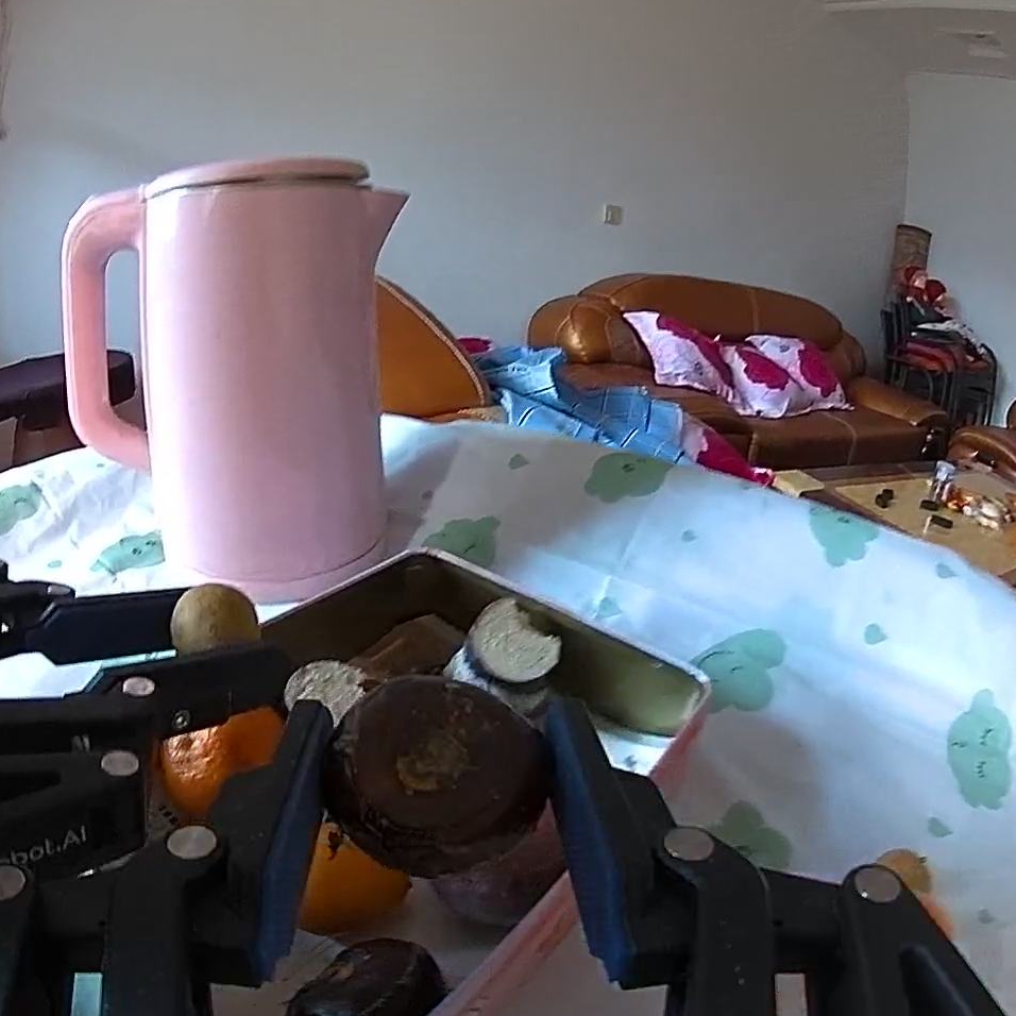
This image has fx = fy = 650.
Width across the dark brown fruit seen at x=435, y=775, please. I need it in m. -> Around 0.037 m
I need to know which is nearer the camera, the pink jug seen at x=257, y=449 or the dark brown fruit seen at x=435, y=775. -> The dark brown fruit
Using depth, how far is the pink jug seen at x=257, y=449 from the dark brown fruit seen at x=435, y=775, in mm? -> Around 247 mm
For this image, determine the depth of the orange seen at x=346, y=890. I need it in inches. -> Around 6.5 in
